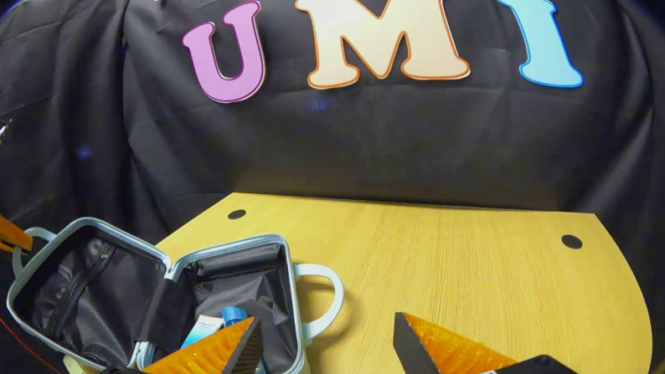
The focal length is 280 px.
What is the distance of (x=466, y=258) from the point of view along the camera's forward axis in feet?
1.48

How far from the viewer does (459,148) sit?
0.57 m

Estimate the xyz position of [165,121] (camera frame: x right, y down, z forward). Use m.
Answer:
(-0.569, -0.269, 0.769)

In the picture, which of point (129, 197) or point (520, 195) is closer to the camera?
point (520, 195)

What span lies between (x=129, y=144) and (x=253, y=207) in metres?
0.64

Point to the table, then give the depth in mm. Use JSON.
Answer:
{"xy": [460, 276], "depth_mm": 411}

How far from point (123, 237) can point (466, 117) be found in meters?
0.78

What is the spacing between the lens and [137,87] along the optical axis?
0.74m

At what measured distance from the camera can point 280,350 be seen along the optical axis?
28.8 centimetres

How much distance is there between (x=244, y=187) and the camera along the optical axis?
796 millimetres

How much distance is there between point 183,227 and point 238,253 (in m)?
0.35

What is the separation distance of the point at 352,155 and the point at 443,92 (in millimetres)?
279

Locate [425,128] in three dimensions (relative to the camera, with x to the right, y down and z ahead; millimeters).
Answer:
(210, -154, 573)

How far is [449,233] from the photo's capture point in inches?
20.95

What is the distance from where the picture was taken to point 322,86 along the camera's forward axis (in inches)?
23.61

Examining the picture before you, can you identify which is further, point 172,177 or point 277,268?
point 172,177

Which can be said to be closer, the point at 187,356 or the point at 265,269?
the point at 187,356

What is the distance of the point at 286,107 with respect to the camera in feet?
2.12
